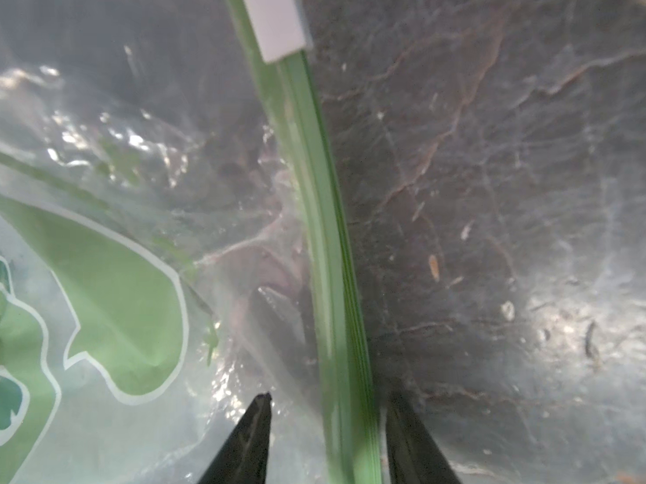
Distance between end-effector fingertips and the green zipper near (358, 480)?
Answer: 1.9 centimetres
